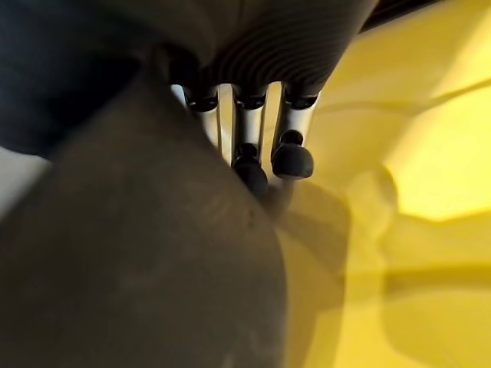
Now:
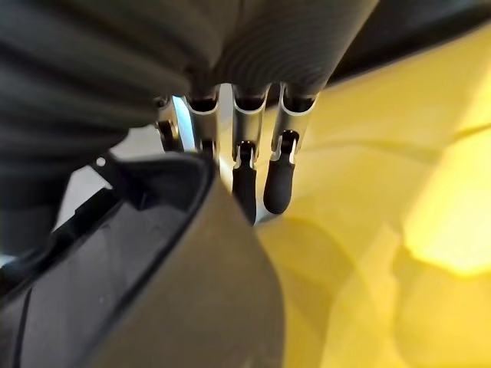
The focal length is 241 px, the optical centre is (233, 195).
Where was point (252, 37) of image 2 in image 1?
on the gripper
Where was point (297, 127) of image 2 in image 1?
on the gripper
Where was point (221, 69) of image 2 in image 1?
on the gripper
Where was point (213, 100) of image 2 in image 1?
on the gripper
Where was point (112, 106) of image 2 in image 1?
on the gripper
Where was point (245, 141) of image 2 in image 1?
on the gripper
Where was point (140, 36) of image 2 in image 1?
on the gripper
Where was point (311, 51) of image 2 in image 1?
on the gripper
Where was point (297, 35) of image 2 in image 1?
on the gripper
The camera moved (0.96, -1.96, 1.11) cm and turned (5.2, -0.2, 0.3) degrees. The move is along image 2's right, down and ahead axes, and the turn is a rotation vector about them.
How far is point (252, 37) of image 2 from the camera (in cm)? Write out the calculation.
Same point in image 1: it moves with the camera, so can't triangulate
Depth by eye ≈ 6.0 cm
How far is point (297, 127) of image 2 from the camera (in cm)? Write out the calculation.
Same point in image 1: it moves with the camera, so can't triangulate
Depth by eye ≈ 12.2 cm
